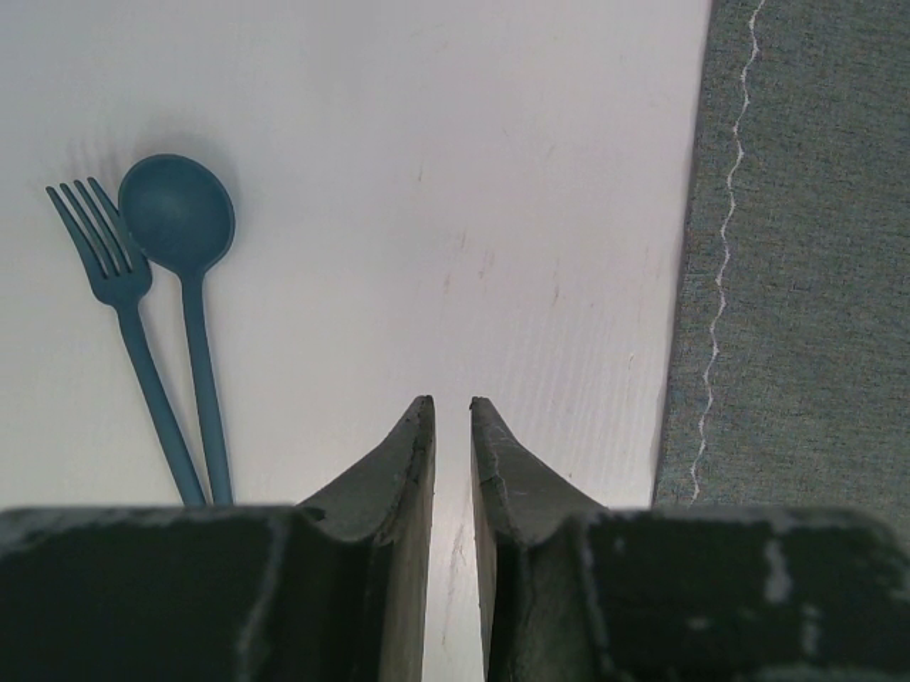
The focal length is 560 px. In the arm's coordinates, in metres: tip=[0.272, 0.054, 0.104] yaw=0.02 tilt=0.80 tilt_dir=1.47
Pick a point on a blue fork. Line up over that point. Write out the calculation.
Blue fork: pixel (118, 270)
Spot straight below the gripper: (428, 367)
Offset right in the image ≈ -0.123 m
Offset up in the image ≈ 0.041 m
Image right, in the arm's axes = (cos(yaw), sin(yaw)) = (cos(0.02), sin(0.02)) = (1.000, 0.020)
Image up, in the arm's axes = (-sin(yaw), cos(yaw)) = (-0.020, 1.000)
Move = offset right · image right + offset up · image up = -0.123 · (1.000, 0.020) + 0.041 · (-0.020, 1.000) = (-0.124, 0.039) m
Goal = tip + move = (0.272, 0.054) + (-0.124, 0.039) = (0.148, 0.093) m
Length of the move = √((-0.124)² + 0.039²) = 0.130 m
Lined up to begin with (within 0.02 m)? 0.130 ≥ 0.02, so no
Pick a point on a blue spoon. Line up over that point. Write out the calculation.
Blue spoon: pixel (175, 205)
Spot straight below the gripper: (428, 367)
Offset right in the image ≈ -0.097 m
Offset up in the image ≈ 0.066 m
Image right, in the arm's axes = (cos(yaw), sin(yaw)) = (cos(0.02), sin(0.02)) = (1.000, 0.020)
Image up, in the arm's axes = (-sin(yaw), cos(yaw)) = (-0.020, 1.000)
Move = offset right · image right + offset up · image up = -0.097 · (1.000, 0.020) + 0.066 · (-0.020, 1.000) = (-0.098, 0.064) m
Goal = tip + move = (0.272, 0.054) + (-0.098, 0.064) = (0.174, 0.118) m
Length of the move = √((-0.098)² + 0.064²) = 0.117 m
Lined up to begin with (within 0.02 m)? 0.117 ≥ 0.02, so no
